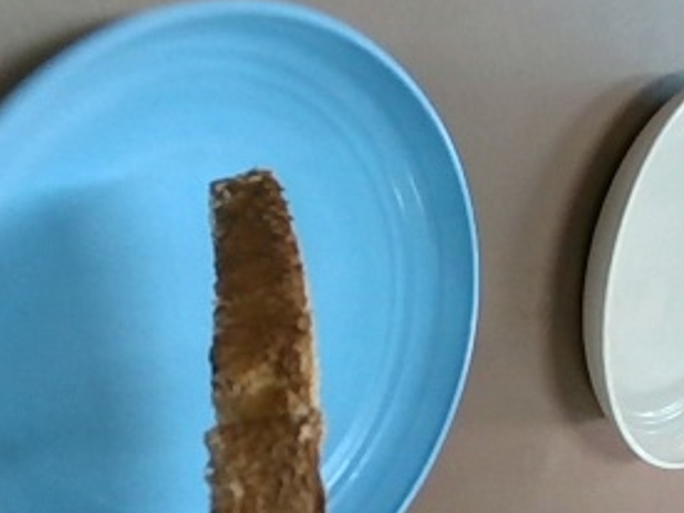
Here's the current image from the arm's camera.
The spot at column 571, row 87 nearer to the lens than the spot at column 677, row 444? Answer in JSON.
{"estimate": true}
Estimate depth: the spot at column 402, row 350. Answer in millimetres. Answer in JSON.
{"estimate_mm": 350}
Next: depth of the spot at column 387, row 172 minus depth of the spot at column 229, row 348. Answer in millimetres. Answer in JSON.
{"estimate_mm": 191}
